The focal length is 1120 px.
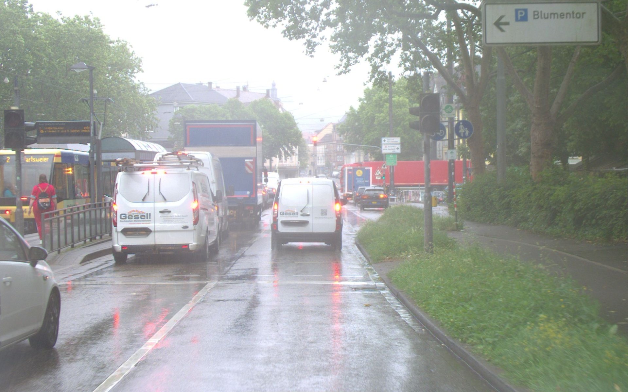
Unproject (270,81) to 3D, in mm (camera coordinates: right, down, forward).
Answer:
(-1431, -3840, 39236)

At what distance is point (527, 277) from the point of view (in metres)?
13.9

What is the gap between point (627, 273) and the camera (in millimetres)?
17940

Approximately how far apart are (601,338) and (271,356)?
97.2ft

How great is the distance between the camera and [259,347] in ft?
128

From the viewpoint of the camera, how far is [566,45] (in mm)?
17357

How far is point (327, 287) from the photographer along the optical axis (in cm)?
2692

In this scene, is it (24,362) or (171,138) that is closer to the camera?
(24,362)

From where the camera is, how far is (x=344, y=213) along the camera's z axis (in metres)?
26.9

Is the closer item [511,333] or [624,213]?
[511,333]

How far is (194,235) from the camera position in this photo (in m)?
22.8

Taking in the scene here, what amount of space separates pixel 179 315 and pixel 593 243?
964 centimetres

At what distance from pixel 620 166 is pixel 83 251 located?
1327cm

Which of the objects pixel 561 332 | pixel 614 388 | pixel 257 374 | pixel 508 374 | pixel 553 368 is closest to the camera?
pixel 614 388

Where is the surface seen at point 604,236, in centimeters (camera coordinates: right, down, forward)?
(673, 102, 2572)

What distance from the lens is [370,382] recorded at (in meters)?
9.57

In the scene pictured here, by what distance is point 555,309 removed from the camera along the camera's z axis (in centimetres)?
1064

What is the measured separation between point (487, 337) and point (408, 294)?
605 cm

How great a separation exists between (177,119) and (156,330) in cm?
1738

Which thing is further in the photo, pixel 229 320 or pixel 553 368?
pixel 229 320

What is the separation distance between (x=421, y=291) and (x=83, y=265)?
9.86 metres

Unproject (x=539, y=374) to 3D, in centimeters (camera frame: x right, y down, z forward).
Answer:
(174, 139, 856)

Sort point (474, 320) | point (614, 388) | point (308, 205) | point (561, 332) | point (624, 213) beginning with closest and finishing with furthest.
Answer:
1. point (614, 388)
2. point (561, 332)
3. point (474, 320)
4. point (624, 213)
5. point (308, 205)
